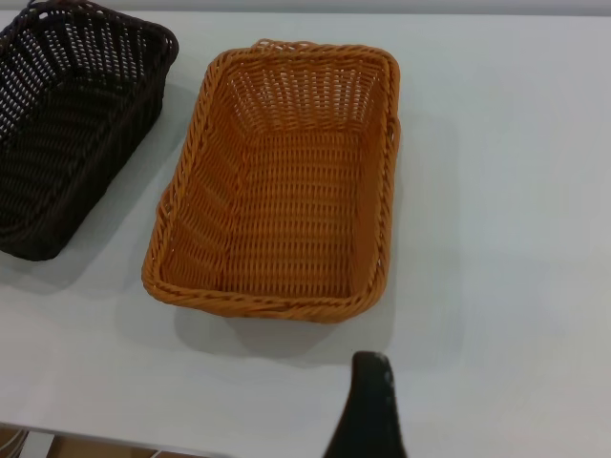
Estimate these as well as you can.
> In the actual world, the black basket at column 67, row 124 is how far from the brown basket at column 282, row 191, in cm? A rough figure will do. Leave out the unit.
27
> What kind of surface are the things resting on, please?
A white tabletop.
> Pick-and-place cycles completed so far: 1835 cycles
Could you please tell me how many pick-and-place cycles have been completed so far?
So far, 1835 cycles have been completed.
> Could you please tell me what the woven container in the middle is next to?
It is next to a black basket on its left.
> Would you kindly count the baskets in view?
There are two baskets in view.
